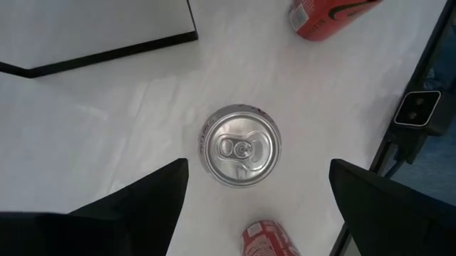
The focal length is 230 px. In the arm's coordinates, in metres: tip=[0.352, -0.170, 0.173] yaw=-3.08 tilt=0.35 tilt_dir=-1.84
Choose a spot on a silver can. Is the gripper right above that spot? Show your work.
Silver can: at (239, 141)
Where the gripper would land: (235, 156)
Gap right in the image ≈ 0.003 m
Gap up in the image ≈ 0.011 m
Image right, in the arm's axes = (cos(yaw), sin(yaw)) = (cos(-3.08), sin(-3.08)) = (-0.998, -0.062)
Image up, in the arm's axes = (-sin(yaw), cos(yaw)) = (0.062, -0.998)
Move = gap right * image right + gap up * image up = 0.003 * (-0.998, -0.062) + 0.011 * (0.062, -0.998) = (-0.002, -0.011) m
Target = tip + move = (0.352, -0.170) + (-0.002, -0.011) = (0.350, -0.181) m
Length of the move = sqrt((-0.002)^2 + (-0.011)^2) = 0.011 m
Lined up (within 0.02 m)? 0.011 < 0.02, so yes
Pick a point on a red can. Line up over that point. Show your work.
Red can: at (266, 241)
Where the gripper would land: (235, 156)
Gap right in the image ≈ 0.043 m
Gap up in the image ≈ -0.100 m
Image right, in the arm's axes = (cos(yaw), sin(yaw)) = (cos(-3.08), sin(-3.08)) = (-0.998, -0.062)
Image up, in the arm's axes = (-sin(yaw), cos(yaw)) = (0.062, -0.998)
Move = gap right * image right + gap up * image up = 0.043 * (-0.998, -0.062) + (-0.100) * (0.062, -0.998) = (-0.049, 0.097) m
Target = tip + move = (0.352, -0.170) + (-0.049, 0.097) = (0.303, -0.073) m
Length of the move = sqrt((-0.049)^2 + 0.097^2) = 0.109 m
Lined up already (within 0.02 m)? 0.109 >= 0.02, so no
